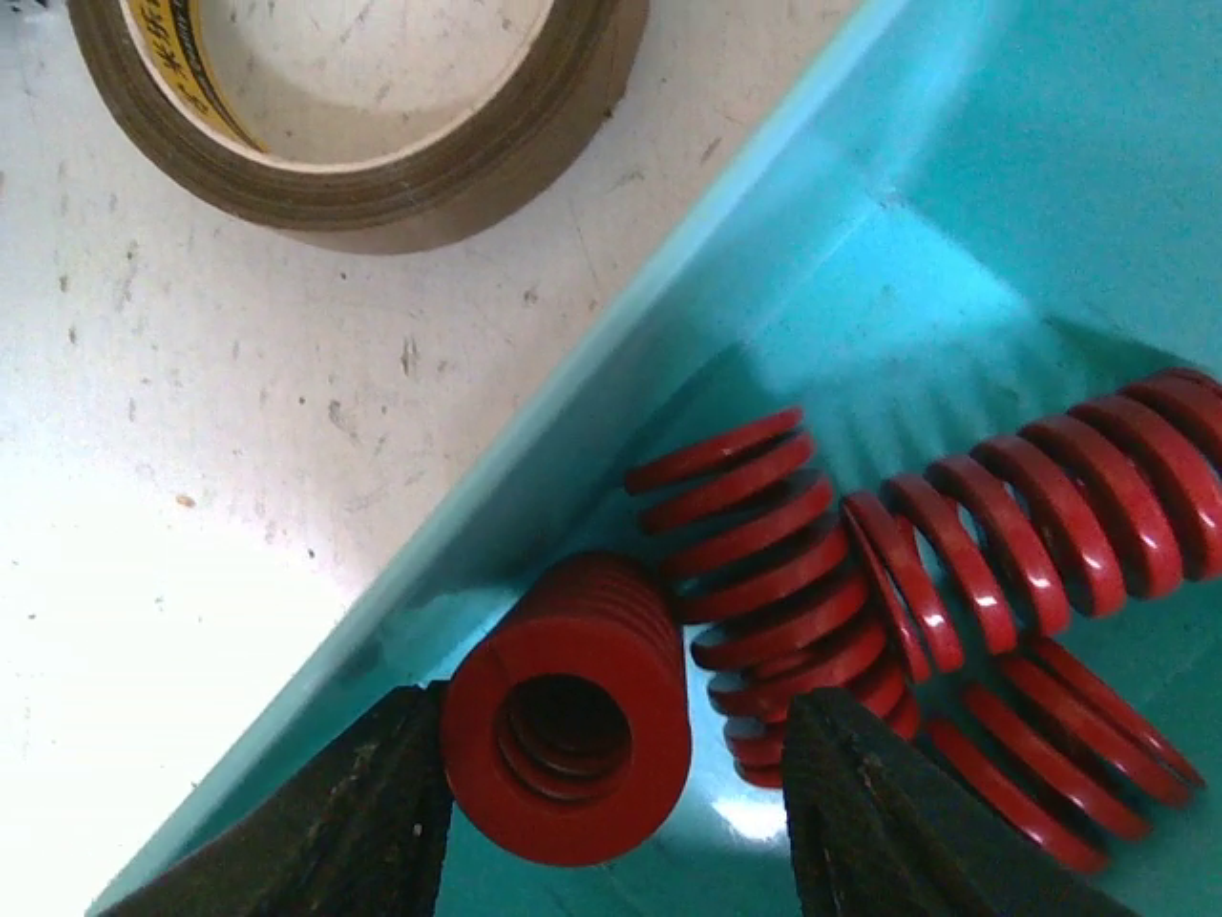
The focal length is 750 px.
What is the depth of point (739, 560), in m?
0.11
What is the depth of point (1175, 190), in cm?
8.1
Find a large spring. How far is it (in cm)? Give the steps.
Position in the image: (766, 572)
Opposite edges: (715, 624), (858, 568)
Span in the image = √((858 − 715)² + (624 − 568)²) = 154 px
Physical span ≈ 2.2 cm
Depth = focal length × physical span / span in the image = 750 × 2.2 / 154 = 10.7 cm
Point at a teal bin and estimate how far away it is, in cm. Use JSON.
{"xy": [961, 239], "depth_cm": 12.1}
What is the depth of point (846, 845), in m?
0.07
